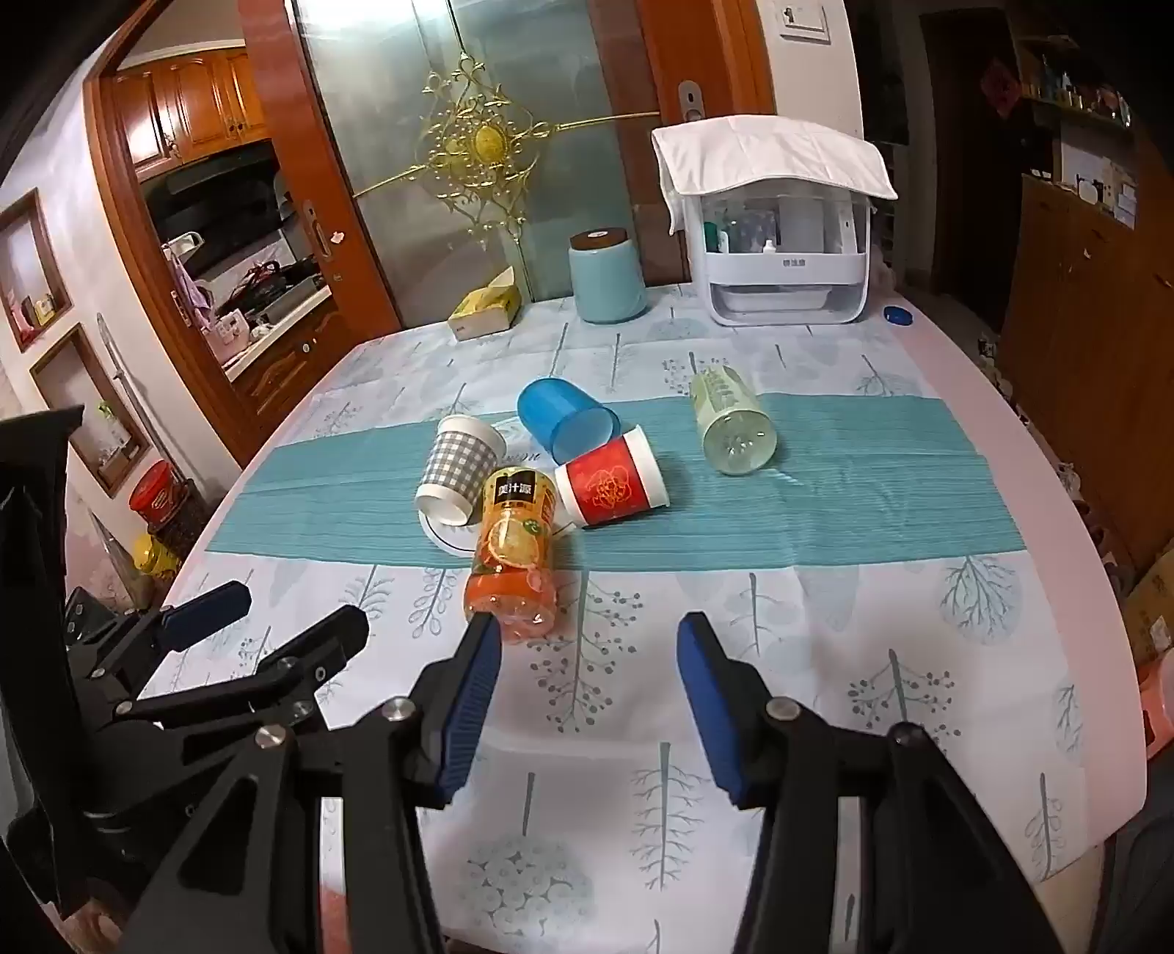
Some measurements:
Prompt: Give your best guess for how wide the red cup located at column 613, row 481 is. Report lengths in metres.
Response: 0.076 m

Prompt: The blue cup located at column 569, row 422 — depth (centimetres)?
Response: 39.2 cm

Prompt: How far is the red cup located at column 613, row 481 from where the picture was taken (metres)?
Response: 0.337 m

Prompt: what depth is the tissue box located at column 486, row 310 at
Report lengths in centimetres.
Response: 67.8 cm

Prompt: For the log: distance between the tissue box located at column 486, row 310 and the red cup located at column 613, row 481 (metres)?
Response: 0.494 m

